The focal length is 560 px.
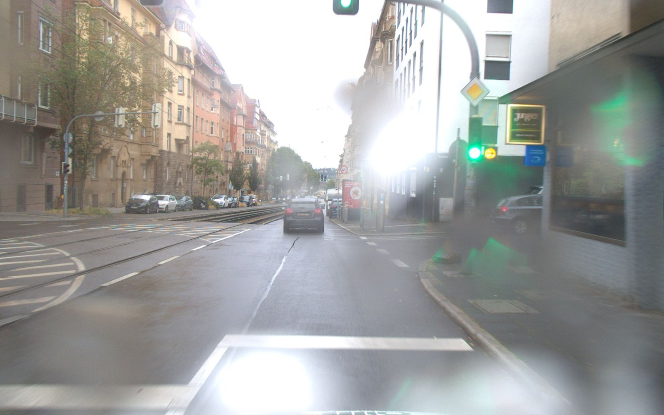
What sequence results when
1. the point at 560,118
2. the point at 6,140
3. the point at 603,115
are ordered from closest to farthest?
1. the point at 603,115
2. the point at 560,118
3. the point at 6,140

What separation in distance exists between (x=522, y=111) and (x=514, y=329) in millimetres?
6179

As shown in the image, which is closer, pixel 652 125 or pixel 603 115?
pixel 652 125

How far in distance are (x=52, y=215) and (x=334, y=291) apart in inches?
1072

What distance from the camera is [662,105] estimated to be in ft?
24.7

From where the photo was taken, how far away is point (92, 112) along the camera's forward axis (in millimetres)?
32247

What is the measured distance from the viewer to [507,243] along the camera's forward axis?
17819 mm

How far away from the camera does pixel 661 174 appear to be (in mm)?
7580

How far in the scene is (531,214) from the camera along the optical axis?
20.2m

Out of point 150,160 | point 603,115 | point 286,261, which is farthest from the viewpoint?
point 150,160

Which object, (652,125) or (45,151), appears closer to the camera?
(652,125)

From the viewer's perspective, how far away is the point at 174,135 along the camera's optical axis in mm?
65181

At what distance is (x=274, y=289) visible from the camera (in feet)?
31.3

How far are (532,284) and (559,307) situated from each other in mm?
2118

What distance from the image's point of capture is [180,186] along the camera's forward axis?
6822 centimetres

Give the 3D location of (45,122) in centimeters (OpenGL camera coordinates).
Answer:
(-1774, 474, -3394)

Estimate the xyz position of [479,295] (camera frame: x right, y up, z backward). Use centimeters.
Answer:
(225, -139, -889)

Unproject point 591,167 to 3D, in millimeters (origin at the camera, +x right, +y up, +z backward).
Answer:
(5967, 823, -13106)

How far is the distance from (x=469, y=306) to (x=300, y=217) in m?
16.0

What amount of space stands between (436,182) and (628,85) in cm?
1906

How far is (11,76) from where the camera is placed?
2995 cm

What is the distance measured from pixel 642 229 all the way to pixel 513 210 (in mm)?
12794

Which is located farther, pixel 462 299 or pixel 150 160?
pixel 150 160
